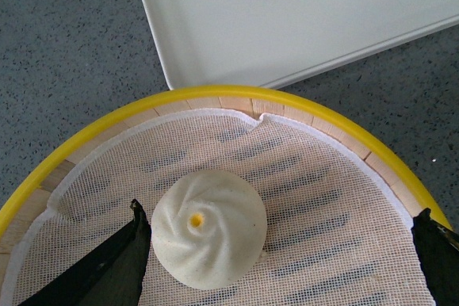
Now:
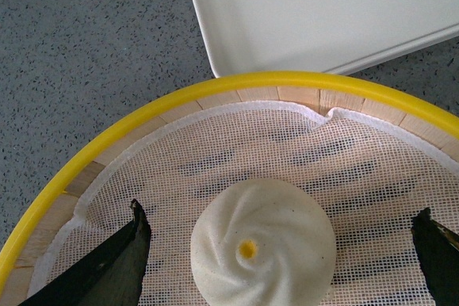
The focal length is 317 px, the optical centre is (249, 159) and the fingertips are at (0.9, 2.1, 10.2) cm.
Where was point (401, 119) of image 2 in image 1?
[311, 120]
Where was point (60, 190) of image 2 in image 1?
[36, 185]
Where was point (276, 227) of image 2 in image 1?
[218, 202]
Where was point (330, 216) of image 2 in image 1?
[265, 199]
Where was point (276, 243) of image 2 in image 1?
[218, 214]
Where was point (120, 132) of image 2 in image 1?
[88, 136]
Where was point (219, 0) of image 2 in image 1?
[172, 24]
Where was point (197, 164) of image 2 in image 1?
[156, 162]
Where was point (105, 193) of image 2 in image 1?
[75, 188]
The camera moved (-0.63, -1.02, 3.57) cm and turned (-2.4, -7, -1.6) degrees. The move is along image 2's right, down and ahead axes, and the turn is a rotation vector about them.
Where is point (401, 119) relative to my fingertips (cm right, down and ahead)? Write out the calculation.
Same point in image 1: (311, 120)
Lens distortion: small
With the camera's turn undone = (311, 120) rotated by (2.4, 7, 1.6) degrees = (354, 107)
Parallax in x = 354 - 401 = -47 px
Pixels from centre = 354 - 249 = 105 px
Depth = (focal length * move right - pixels from centre * move ahead) / parallax = (317 * (-0.63) - 105 * 3.57) / (-47) = (-199.71 - 374.85) / (-47) = -574.56 / (-47) = 12.2 cm
Right of the camera = (x - centre x) * depth / focal length = (401 - 249) * 12.2 / 317 = 5.8 cm
Down from the camera = (y - centre y) * depth / focal length = (119 - 159) * 12.2 / 317 = -1.5 cm
Offset = (right, down, depth) - fingertips = (5.8, -1.5, 12.2) - (0.9, 2.1, 10.2) = (4.9, -3.6, 2.0) cm
Between the fingers? no
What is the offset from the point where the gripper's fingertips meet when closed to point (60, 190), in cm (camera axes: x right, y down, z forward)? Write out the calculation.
Same point in image 1: (36, 185)
Lens distortion: small
With the camera's turn undone = (36, 185) rotated by (2.4, 7, 1.6) degrees = (88, 165)
Parallax in x = 88 - 60 = 28 px
Pixels from centre = 88 - 249 = -161 px
Depth = (focal length * move right - pixels from centre * move ahead) / parallax = (317 * (-0.63) - (-161) * 3.57) / 28 = (-199.71 - (-574.77)) / 28 = 375.06 / 28 = 13.4 cm
Right of the camera = (x - centre x) * depth / focal length = (60 - 249) * 13.4 / 317 = -8.0 cm
Down from the camera = (y - centre y) * depth / focal length = (190 - 159) * 13.4 / 317 = 1.3 cm
Offset = (right, down, depth) - fingertips = (-8.0, 1.3, 13.4) - (0.9, 2.1, 10.2) = (-8.9, -0.8, 3.2) cm
Between the fingers? no
